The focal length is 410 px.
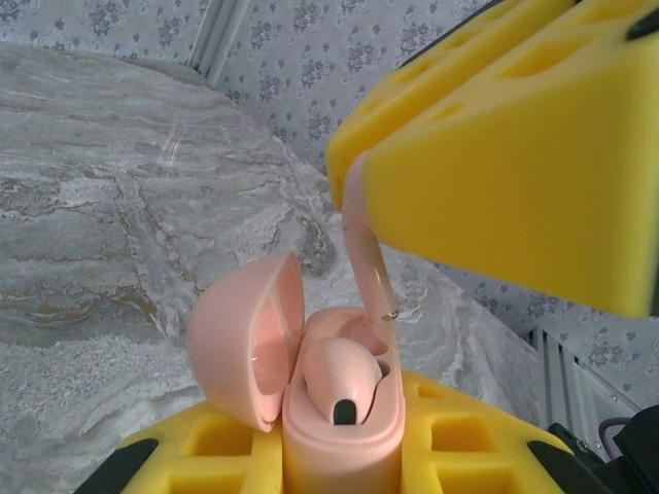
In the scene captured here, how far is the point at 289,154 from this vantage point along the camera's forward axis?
61.8cm

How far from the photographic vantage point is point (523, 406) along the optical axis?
44.8 centimetres

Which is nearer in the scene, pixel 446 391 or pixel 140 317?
pixel 446 391

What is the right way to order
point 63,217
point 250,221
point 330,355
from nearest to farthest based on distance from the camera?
point 330,355, point 63,217, point 250,221

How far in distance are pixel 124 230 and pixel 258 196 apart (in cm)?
17.9

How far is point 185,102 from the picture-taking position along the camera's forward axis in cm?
56.2

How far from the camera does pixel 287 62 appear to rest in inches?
26.87

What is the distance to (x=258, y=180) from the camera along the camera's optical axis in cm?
50.8

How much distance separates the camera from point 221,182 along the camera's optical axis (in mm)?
458

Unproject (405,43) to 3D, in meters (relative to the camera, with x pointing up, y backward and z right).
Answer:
(0.304, -0.599, 0.105)

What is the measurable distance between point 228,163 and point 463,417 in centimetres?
47.7

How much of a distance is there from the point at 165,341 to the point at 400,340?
0.23 metres

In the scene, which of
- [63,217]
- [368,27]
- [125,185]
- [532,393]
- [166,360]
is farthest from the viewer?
[368,27]

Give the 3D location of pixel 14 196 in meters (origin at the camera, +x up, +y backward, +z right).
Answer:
(0.038, -0.296, -0.237)

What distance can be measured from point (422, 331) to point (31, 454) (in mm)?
356

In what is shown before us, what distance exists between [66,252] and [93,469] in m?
0.15

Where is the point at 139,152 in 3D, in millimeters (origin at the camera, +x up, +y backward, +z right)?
(99, -418, -203)

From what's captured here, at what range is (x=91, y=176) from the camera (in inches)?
13.92

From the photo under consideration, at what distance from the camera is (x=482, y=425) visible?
2.64 inches

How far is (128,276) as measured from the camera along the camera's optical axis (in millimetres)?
298

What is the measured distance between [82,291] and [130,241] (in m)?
0.07

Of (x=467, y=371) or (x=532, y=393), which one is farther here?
(x=532, y=393)

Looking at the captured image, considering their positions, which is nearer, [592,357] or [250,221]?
[250,221]
